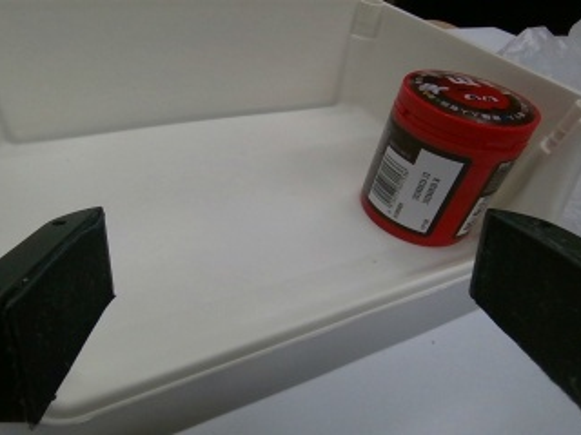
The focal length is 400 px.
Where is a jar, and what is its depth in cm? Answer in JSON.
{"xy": [447, 158], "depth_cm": 18.1}
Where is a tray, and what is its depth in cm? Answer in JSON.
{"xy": [166, 55], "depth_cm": 25.6}
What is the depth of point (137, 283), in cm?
17.9
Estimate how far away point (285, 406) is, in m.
0.149
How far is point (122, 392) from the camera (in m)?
0.120
